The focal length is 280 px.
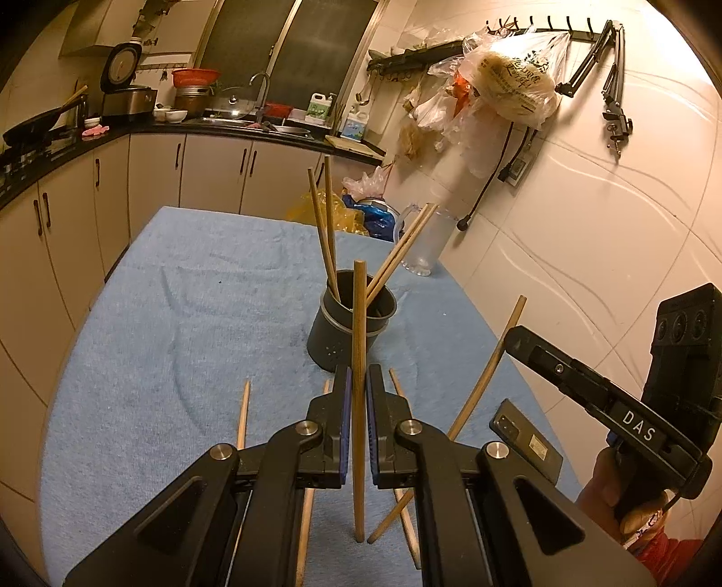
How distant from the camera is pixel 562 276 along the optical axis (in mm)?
512

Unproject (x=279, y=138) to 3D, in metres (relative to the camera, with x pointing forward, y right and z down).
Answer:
(1.201, -0.403, -0.825)

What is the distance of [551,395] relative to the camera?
504 mm

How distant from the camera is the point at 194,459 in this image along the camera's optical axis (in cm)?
19.1

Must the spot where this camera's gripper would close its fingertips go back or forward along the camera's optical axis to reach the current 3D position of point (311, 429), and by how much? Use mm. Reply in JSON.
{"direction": "back", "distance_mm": 56}

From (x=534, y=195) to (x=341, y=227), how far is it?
1.856ft

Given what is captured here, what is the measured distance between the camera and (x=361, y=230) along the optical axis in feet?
3.23

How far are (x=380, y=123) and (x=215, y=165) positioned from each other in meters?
0.99

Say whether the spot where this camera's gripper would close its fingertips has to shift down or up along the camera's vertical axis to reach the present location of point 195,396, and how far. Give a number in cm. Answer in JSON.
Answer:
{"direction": "down", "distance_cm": 6.4}

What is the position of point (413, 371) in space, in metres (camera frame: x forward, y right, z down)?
(0.383, 0.078, 0.099)

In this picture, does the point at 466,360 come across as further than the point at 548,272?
No

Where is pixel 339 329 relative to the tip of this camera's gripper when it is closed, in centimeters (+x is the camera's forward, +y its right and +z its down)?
(16.6, -2.1, -0.5)

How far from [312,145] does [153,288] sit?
124.4cm

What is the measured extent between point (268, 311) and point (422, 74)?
137.5cm

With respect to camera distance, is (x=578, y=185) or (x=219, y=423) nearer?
(x=219, y=423)

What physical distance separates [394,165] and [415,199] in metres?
0.32

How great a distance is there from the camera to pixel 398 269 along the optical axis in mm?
612

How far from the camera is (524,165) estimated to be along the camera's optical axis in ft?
1.95

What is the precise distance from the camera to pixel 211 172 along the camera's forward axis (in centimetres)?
120.0

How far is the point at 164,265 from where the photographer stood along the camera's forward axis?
35.9 cm

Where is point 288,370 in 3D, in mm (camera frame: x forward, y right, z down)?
(314, -83, 81)

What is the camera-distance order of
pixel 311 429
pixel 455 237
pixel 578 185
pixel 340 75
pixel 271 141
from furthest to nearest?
pixel 340 75, pixel 271 141, pixel 455 237, pixel 578 185, pixel 311 429

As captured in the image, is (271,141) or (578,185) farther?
(271,141)

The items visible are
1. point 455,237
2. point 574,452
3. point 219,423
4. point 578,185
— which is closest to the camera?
point 219,423

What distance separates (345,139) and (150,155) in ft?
3.94

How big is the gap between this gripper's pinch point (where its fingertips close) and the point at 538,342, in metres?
0.10

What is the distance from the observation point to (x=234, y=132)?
1.10 m
